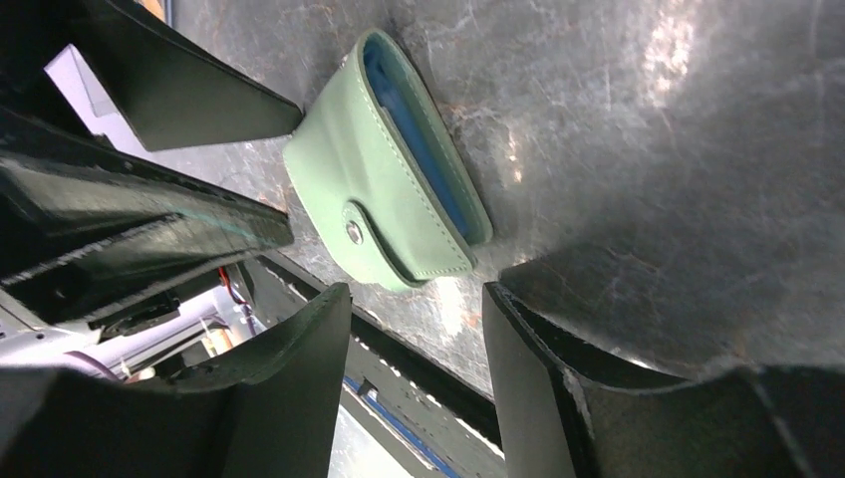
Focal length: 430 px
Only counting the approach direction, the card holder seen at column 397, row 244 is forward of the fingertip plane by 0.018 metres.
I need to move sideways to line up with the card holder, and the move is 0.007 metres left.
